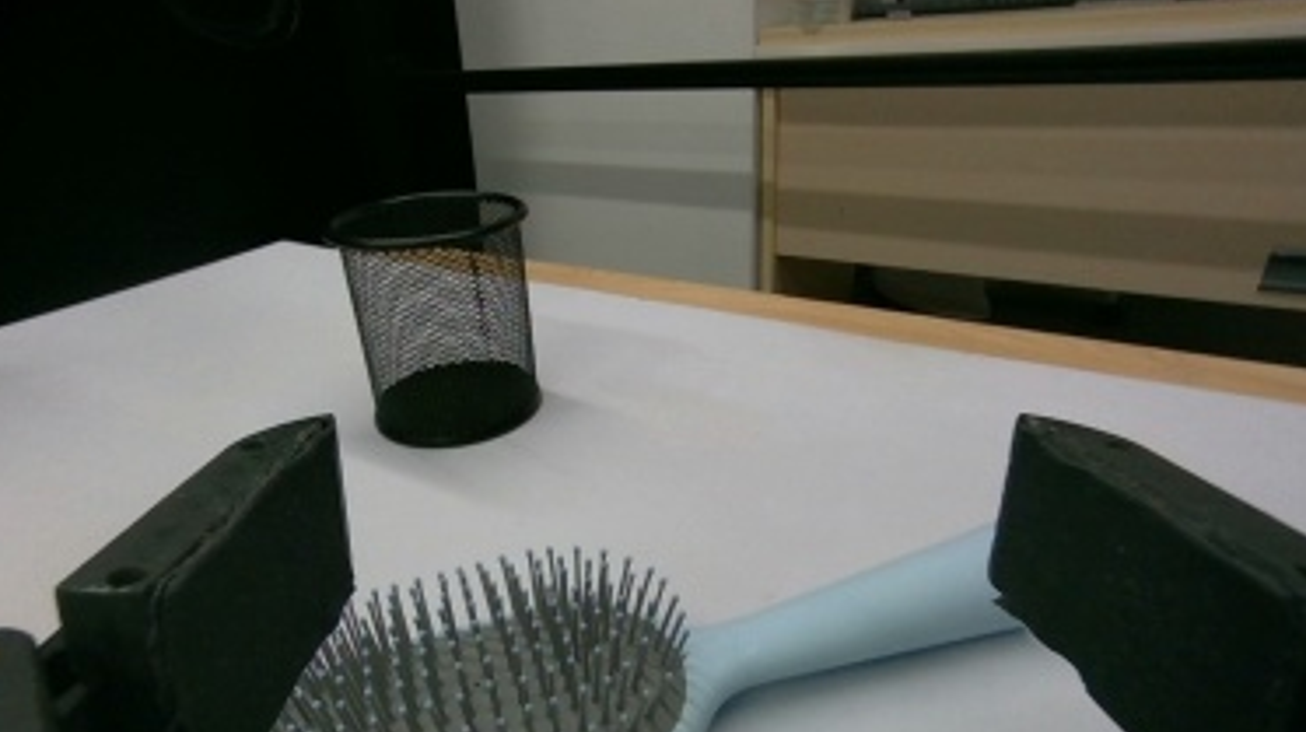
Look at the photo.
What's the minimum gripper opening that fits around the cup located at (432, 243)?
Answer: 74 millimeters.
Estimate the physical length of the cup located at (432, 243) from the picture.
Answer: 126 millimeters.
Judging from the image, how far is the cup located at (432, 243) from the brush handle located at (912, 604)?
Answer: 215 millimeters.
